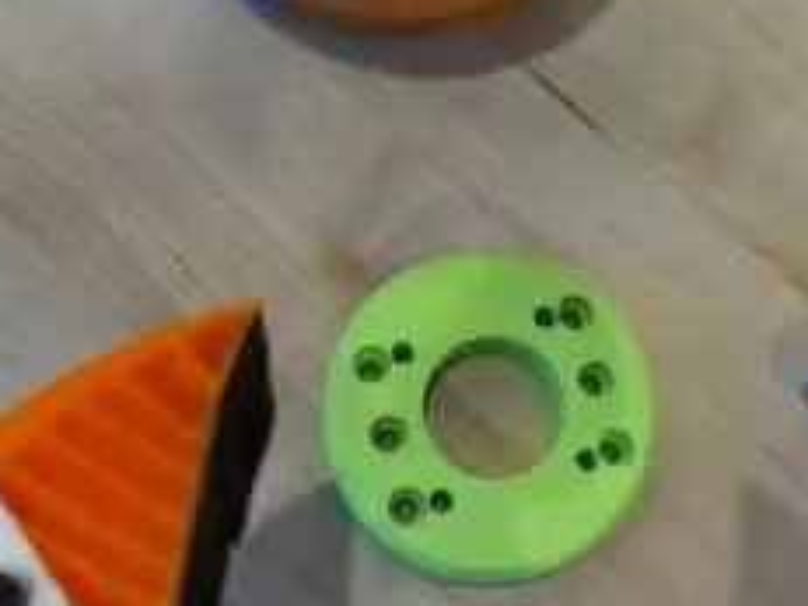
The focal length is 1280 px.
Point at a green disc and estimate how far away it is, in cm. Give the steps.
Position in the image: (477, 303)
Edge pixels: (323, 416), (652, 416)
Span in pixels = 652 - 323 = 329 px
Actual span ≈ 8.7 cm
Distance = focal length × actual span / span in pixels = 1280 × 8.7 / 329 = 33.8 cm
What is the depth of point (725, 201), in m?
0.39
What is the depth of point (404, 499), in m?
0.33
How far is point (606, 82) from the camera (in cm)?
39.8
